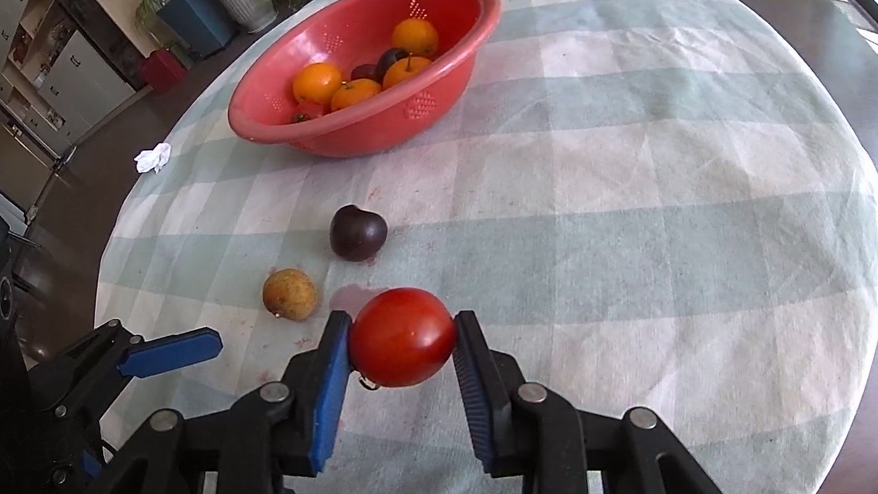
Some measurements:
Would the yellow-brown round fruit at (287,292) be left of centre in a horizontally flipped copy of this image?
Answer: no
In a nearest-first ordering of the red tomato at (400,339) and the dark purple fruit at (359,233) by distance from the camera, would placing the dark purple fruit at (359,233) first be wrong or correct?
Answer: wrong
Tearing strips off a print of this image starting at its bottom, which of the dark purple fruit at (359,233) or the red tomato at (400,339) is torn away first?
Answer: the red tomato
Reading the image from its top edge downward, does the red tomato at (400,339) come after the dark purple fruit at (359,233)?
Answer: yes
